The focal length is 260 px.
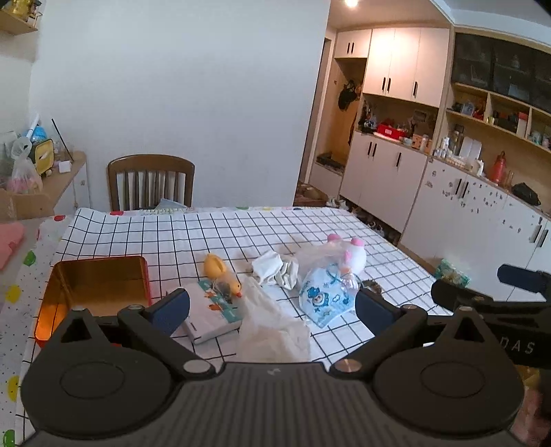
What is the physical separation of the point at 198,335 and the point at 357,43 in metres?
3.28

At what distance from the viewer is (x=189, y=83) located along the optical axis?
1102 millimetres

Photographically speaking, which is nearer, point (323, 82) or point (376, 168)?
point (376, 168)

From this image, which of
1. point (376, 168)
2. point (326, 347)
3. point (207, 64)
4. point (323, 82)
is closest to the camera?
point (326, 347)

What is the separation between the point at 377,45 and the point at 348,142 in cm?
132.3

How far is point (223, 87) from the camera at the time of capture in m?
1.19

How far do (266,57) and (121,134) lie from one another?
871 millimetres

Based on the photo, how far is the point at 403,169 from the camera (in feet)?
7.21

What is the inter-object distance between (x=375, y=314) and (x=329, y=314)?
342mm

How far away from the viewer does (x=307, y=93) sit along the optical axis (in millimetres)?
1410

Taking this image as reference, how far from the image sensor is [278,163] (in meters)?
1.57

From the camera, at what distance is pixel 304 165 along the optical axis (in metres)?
3.43

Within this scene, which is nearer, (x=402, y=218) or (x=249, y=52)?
(x=249, y=52)

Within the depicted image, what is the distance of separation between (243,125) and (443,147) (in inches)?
70.07

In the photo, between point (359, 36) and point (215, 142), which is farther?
point (359, 36)

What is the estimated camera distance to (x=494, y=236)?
1.45 meters

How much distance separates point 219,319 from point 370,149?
8.614 feet

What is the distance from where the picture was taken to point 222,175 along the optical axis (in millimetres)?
1439

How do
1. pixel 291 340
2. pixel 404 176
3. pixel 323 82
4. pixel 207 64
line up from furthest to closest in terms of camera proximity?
1. pixel 323 82
2. pixel 404 176
3. pixel 207 64
4. pixel 291 340

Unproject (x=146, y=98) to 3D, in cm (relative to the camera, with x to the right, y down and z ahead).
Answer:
(-62.2, -64.2, 104.0)

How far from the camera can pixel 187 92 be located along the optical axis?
1.12 m

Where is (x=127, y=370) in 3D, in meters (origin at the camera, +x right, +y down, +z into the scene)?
(-0.037, 0.036, 0.051)

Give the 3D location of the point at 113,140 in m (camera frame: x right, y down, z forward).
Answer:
(-0.798, -0.444, 1.060)
